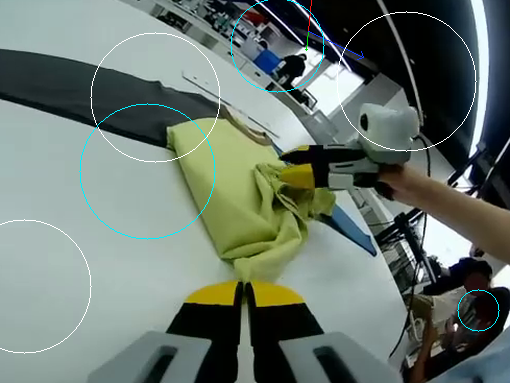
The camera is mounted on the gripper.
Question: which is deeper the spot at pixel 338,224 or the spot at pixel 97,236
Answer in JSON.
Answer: {"value": "spot at pixel 338,224"}

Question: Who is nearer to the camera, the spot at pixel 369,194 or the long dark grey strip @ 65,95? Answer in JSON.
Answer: {"value": "long dark grey strip @ 65,95"}

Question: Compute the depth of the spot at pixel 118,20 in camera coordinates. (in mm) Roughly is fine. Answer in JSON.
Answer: {"value_mm": 352}

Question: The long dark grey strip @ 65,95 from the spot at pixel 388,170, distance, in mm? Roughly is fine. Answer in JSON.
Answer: {"value_mm": 372}

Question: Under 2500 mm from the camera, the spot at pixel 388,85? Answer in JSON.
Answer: {"value": false}

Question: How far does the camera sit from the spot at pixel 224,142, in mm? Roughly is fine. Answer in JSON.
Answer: {"value_mm": 289}

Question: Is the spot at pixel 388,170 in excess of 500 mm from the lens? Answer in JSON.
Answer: {"value": false}

